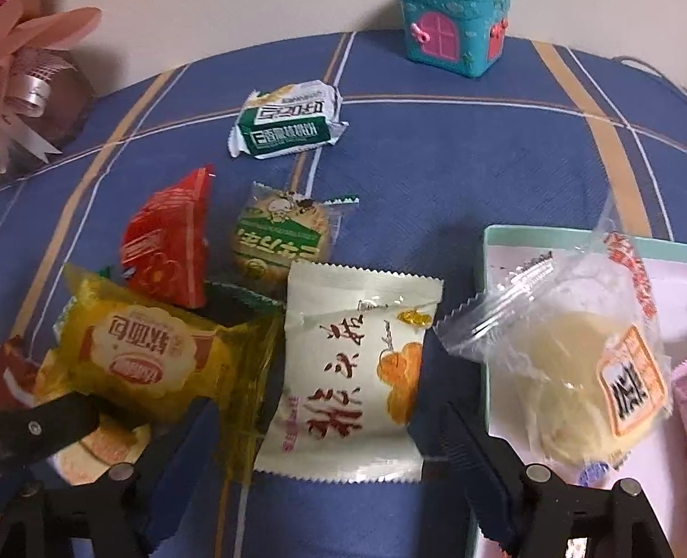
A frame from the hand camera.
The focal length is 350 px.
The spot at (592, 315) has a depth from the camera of 95 mm.
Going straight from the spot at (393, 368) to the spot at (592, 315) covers 75 mm.
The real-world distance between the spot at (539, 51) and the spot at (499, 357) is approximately 330 mm.
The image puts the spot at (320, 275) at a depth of 148 mm.
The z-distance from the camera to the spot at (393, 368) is 127 mm.
